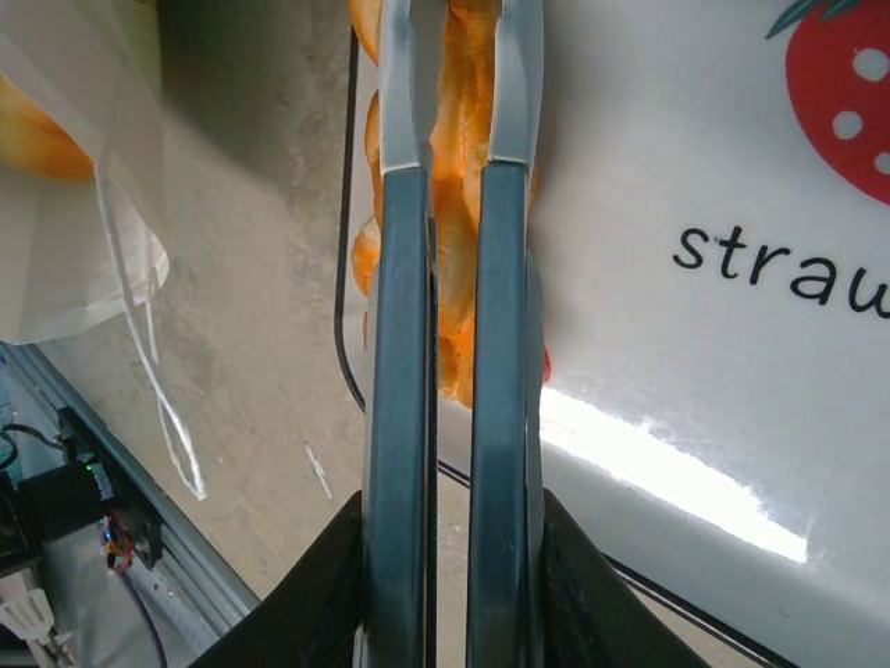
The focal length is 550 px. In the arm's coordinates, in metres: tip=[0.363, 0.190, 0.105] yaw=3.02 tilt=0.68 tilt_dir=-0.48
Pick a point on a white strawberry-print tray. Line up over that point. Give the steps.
White strawberry-print tray: at (712, 212)
Spot straight below the gripper: (638, 371)
Error right in the image ≈ 0.016 m
Error up in the image ≈ 0.048 m
Image right, in the arm's axes = (cos(yaw), sin(yaw)) = (cos(3.02), sin(3.02)) = (-0.993, 0.121)
Image up, in the arm's axes = (-sin(yaw), cos(yaw)) = (-0.121, -0.993)
Move = error right × image right + error up × image up = 0.016 × (-0.993, 0.121) + 0.048 × (-0.121, -0.993) = (-0.022, -0.046) m
Target = tip + move = (0.363, 0.190) + (-0.022, -0.046) = (0.341, 0.144) m
Distance to move = √((-0.022)² + (-0.046)²) = 0.051 m
Lined up to begin with (within 0.02 m)? 0.051 ≥ 0.02, so no
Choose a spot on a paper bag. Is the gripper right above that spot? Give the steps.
Paper bag: at (81, 56)
Spot straight below the gripper: (638, 371)
Error right in the image ≈ -0.149 m
Error up in the image ≈ 0.096 m
Image right, in the arm's axes = (cos(yaw), sin(yaw)) = (cos(3.02), sin(3.02)) = (-0.993, 0.121)
Image up, in the arm's axes = (-sin(yaw), cos(yaw)) = (-0.121, -0.993)
Move = error right × image right + error up × image up = -0.149 × (-0.993, 0.121) + 0.096 × (-0.121, -0.993) = (0.136, -0.113) m
Target = tip + move = (0.363, 0.190) + (0.136, -0.113) = (0.499, 0.077) m
Distance to move = √(0.136² + (-0.113)²) = 0.177 m
Lined up (within 0.02 m)? 0.177 ≥ 0.02, so no
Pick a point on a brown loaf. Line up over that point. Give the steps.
Brown loaf: at (35, 145)
Spot straight below the gripper: (638, 371)
Error right in the image ≈ -0.245 m
Error up in the image ≈ 0.075 m
Image right, in the arm's axes = (cos(yaw), sin(yaw)) = (cos(3.02), sin(3.02)) = (-0.993, 0.121)
Image up, in the arm's axes = (-sin(yaw), cos(yaw)) = (-0.121, -0.993)
Move = error right × image right + error up × image up = -0.245 × (-0.993, 0.121) + 0.075 × (-0.121, -0.993) = (0.234, -0.104) m
Target = tip + move = (0.363, 0.190) + (0.234, -0.104) = (0.597, 0.086) m
Distance to move = √(0.234² + (-0.104)²) = 0.256 m
Lined up to begin with (within 0.02 m)? 0.256 ≥ 0.02, so no
